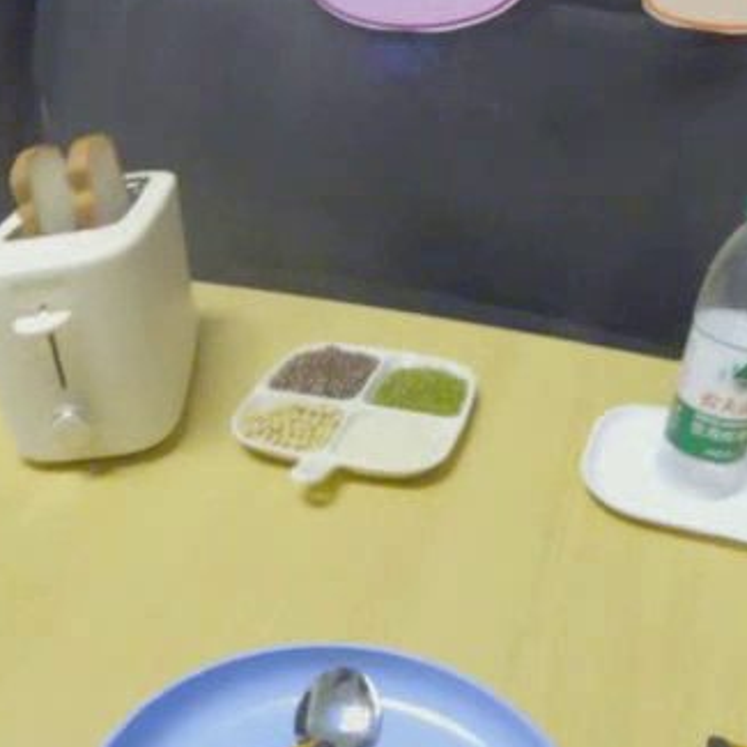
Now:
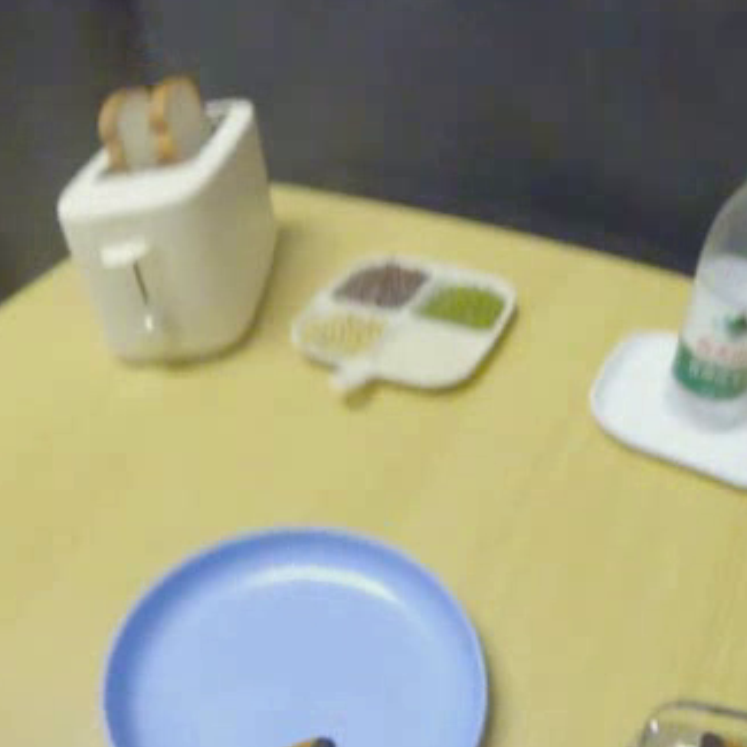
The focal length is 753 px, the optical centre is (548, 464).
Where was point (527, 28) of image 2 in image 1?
[454, 95]
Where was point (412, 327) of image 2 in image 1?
[370, 414]
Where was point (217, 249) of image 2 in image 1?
[146, 323]
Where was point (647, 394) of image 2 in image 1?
[638, 467]
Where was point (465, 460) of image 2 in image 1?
[461, 550]
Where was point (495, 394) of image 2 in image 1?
[474, 480]
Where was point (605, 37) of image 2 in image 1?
[540, 103]
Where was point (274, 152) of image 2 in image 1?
[191, 234]
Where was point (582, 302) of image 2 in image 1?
[544, 382]
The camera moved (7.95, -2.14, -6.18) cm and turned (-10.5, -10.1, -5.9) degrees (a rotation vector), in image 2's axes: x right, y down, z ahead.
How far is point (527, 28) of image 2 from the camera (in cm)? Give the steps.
In image 1: (454, 95)
Lens distortion: too large to triangulate
Depth ≈ 56.7 cm
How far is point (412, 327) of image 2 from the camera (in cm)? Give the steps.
In image 1: (370, 414)
Lens distortion: too large to triangulate
Depth ≈ 56.4 cm
